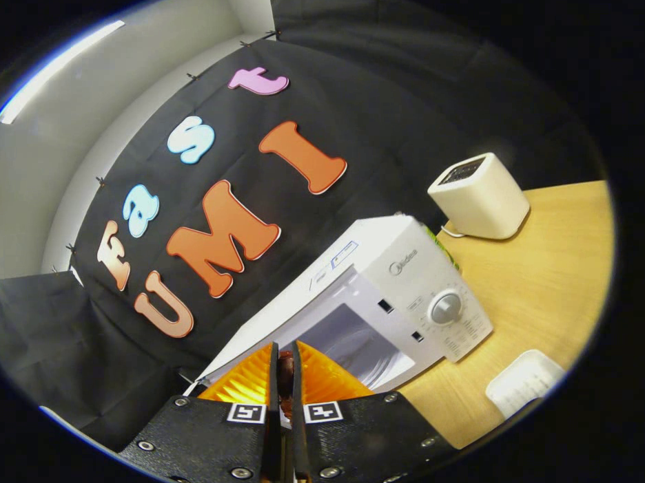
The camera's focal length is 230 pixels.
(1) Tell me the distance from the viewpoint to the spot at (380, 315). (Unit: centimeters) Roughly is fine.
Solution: 24cm
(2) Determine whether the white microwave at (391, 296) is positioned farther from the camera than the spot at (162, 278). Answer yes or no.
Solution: no
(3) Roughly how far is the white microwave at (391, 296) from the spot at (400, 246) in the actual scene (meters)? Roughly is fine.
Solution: 0.06m
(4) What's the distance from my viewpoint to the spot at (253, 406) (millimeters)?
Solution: 58mm
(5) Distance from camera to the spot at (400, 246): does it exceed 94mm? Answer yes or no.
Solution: yes
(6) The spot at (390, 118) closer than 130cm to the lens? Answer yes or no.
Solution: yes
